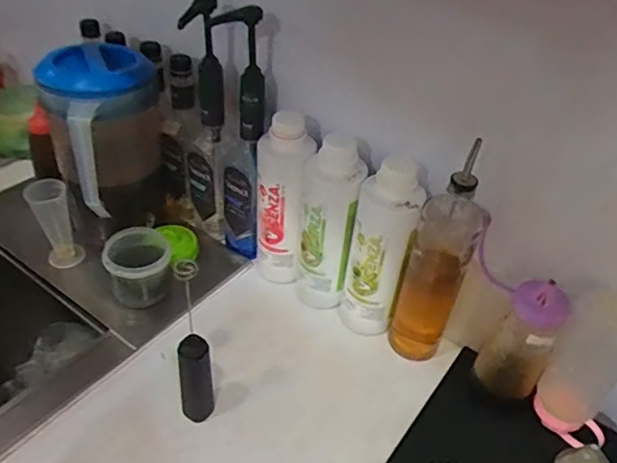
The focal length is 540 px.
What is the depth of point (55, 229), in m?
0.764
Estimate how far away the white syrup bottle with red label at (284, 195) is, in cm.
77.2
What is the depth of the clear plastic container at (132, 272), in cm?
77.7
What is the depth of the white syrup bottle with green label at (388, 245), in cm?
71.0
